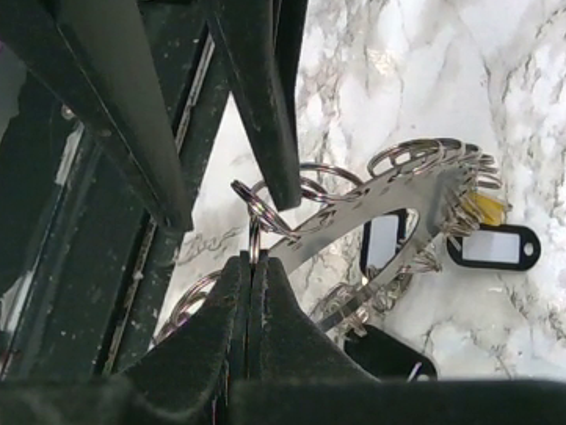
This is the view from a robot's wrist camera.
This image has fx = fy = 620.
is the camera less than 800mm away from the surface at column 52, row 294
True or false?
True.
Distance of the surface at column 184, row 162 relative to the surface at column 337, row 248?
Approximately 112mm.
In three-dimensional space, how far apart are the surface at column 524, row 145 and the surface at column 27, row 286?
Approximately 302mm.
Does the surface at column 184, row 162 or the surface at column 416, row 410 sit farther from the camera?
The surface at column 184, row 162.
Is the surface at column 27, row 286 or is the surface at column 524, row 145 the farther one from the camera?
The surface at column 27, row 286.
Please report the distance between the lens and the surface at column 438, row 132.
Approximately 327mm.
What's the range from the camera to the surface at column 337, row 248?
Approximately 330mm.
